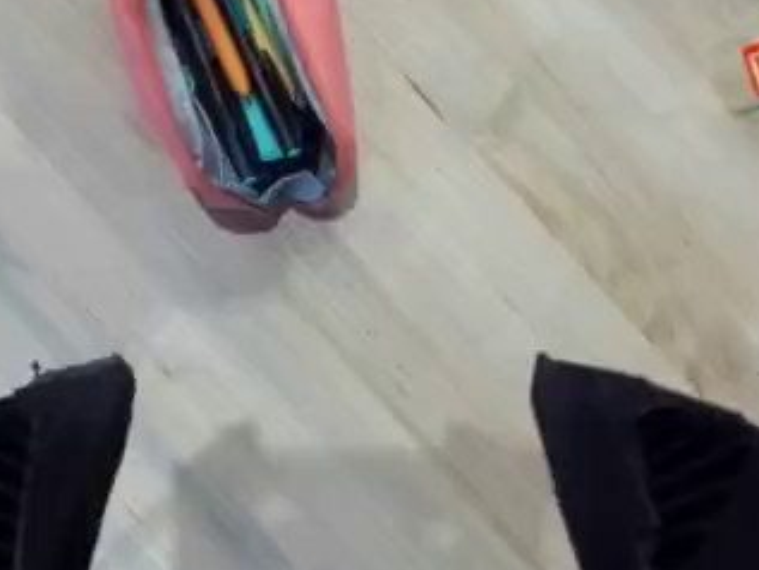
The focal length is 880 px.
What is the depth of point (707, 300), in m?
0.497
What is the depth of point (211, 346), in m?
0.475
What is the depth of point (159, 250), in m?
0.477
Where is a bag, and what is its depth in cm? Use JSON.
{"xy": [250, 118], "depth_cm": 45.0}
